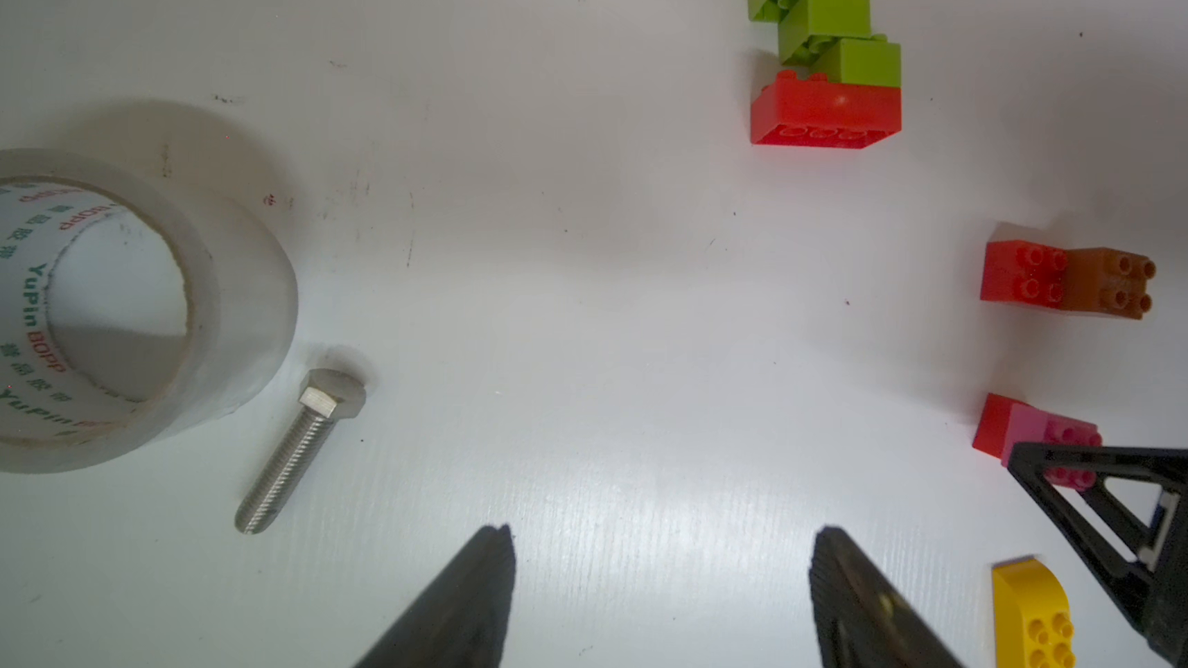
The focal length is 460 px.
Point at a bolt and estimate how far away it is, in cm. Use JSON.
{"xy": [334, 391], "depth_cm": 18.5}
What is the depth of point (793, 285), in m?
0.243
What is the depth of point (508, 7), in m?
0.214
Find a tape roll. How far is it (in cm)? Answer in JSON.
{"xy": [140, 383], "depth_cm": 18.7}
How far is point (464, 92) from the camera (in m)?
0.210
